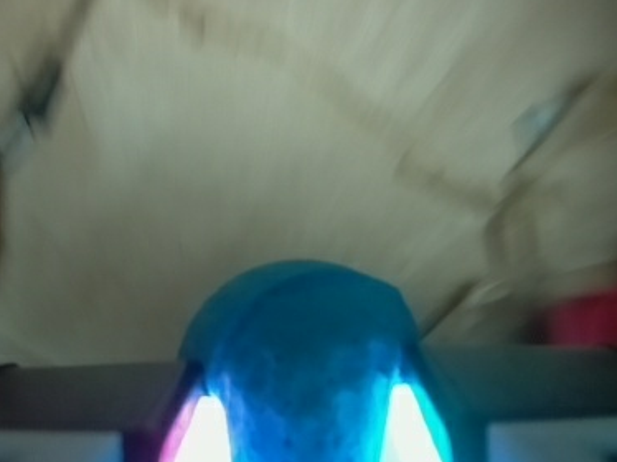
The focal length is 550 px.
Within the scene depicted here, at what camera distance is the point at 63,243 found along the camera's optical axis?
0.425ft

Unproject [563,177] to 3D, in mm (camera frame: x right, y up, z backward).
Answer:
(60, 12, -129)

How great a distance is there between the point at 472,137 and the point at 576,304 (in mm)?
47

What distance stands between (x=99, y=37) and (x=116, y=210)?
4.1 centimetres

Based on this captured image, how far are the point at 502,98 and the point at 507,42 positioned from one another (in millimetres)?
13

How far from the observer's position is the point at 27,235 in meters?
0.13

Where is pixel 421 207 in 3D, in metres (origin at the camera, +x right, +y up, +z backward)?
(0.027, 0.006, -0.131)

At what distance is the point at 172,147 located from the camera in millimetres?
126

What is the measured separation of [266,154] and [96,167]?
4.1 cm

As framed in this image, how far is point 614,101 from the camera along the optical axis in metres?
0.12

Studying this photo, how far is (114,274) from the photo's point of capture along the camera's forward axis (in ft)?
0.43

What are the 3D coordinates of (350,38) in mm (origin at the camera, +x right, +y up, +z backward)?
(10, 44, -123)

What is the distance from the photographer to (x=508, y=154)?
12.9 centimetres

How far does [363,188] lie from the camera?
130mm

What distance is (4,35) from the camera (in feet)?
0.39

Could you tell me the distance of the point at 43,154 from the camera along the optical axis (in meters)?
0.12

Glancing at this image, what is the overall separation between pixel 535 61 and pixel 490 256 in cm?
4.7

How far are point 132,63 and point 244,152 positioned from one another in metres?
0.03
